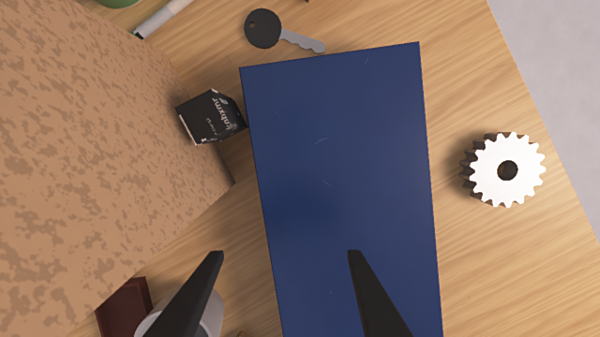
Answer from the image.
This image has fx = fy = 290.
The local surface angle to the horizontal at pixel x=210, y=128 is 0 degrees.
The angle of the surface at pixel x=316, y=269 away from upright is 90 degrees.
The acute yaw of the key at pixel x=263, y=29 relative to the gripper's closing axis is 10 degrees.
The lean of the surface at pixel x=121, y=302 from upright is 90 degrees.
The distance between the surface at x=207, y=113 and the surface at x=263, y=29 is 9 cm.
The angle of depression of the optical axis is 82 degrees.
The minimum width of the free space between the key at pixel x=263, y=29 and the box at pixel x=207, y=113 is 4 cm.
